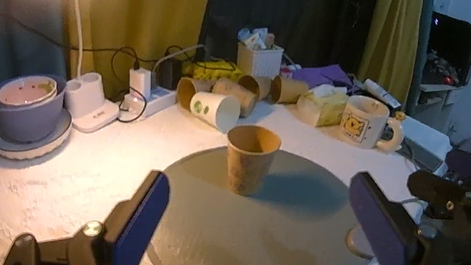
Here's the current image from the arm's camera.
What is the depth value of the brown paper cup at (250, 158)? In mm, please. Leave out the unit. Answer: 330
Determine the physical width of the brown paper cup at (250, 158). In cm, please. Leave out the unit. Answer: 5.8
